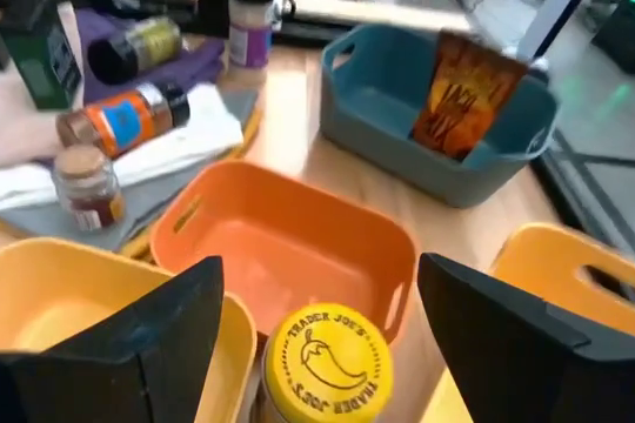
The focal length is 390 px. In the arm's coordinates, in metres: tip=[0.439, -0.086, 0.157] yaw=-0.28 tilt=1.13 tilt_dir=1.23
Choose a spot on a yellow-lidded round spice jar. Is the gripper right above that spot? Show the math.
Yellow-lidded round spice jar: at (329, 360)
Where the gripper would land: (288, 355)
Gap right in the image ≈ 0.016 m
Gap up in the image ≈ -0.002 m
Image right, in the arm's axes = (cos(yaw), sin(yaw)) = (cos(-0.28), sin(-0.28)) = (0.961, -0.276)
Image up, in the arm's axes = (-sin(yaw), cos(yaw)) = (0.276, 0.961)
Move = gap right × image right + gap up × image up = 0.016 × (0.961, -0.276) + (-0.002) × (0.276, 0.961) = (0.015, -0.006) m
Goal = tip + move = (0.439, -0.086) + (0.015, -0.006) = (0.454, -0.092) m
Length of the move = √(0.015² + (-0.006)²) = 0.016 m
Lined up (within 0.02 m)? 0.016 < 0.02, so yes
